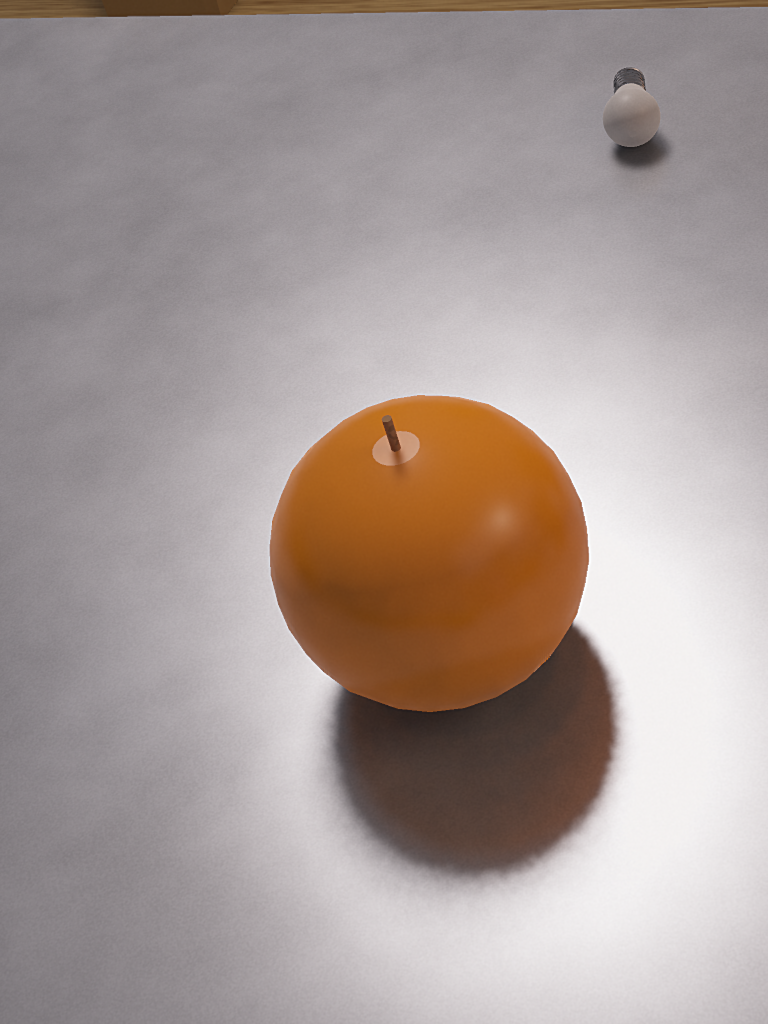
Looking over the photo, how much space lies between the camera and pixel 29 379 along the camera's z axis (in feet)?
1.949

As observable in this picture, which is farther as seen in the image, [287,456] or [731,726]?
[287,456]

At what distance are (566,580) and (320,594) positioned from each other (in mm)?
62

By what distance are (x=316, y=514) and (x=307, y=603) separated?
22mm

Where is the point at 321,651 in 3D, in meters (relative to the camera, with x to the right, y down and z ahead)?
(-0.016, 0.035, 0.415)

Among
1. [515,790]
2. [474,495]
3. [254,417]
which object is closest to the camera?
[474,495]

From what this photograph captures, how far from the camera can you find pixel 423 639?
0.398 metres

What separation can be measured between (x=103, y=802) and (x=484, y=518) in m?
0.140

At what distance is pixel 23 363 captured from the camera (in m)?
0.602

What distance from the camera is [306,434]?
53.8 centimetres

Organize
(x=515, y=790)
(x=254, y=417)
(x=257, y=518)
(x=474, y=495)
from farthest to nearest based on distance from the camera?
(x=254, y=417)
(x=257, y=518)
(x=515, y=790)
(x=474, y=495)

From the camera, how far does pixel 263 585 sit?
1.625 feet

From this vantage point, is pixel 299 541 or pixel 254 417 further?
pixel 254 417

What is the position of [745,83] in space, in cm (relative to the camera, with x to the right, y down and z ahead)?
(13.6, -16.1, 61.8)

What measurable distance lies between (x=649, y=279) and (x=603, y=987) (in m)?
0.258

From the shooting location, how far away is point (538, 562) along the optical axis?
0.402 meters

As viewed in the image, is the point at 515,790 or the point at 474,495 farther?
the point at 515,790

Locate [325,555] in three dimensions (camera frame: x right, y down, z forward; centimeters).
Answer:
(-1.4, 1.1, 40.3)

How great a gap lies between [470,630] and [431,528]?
27 millimetres

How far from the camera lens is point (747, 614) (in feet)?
1.461

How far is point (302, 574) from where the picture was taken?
409 mm

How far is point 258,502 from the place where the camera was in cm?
52.1

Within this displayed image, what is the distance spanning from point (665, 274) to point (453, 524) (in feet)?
0.636
